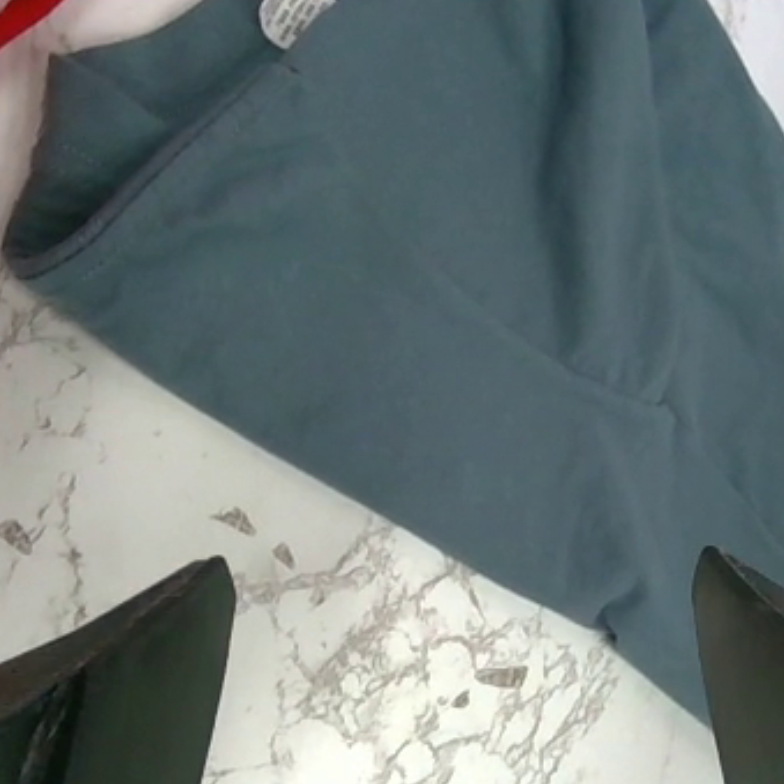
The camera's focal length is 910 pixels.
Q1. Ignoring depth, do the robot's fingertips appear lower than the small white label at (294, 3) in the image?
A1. Yes.

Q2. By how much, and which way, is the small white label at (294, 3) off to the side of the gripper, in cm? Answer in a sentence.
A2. The left/right gap between the gripper fingers and the small white label at (294, 3) measures 5.4 cm left.

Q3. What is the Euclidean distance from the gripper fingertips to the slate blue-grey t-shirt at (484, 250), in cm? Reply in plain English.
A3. Straight-line range from the fingertips to the slate blue-grey t-shirt at (484, 250): 22.0 cm.

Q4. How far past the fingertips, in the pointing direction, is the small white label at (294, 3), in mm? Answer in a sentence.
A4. The gripper's remaining advance to be level with the small white label at (294, 3) is 222 mm.

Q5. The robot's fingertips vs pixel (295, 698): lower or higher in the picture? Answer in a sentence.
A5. The robot's fingertips are higher in the picture.

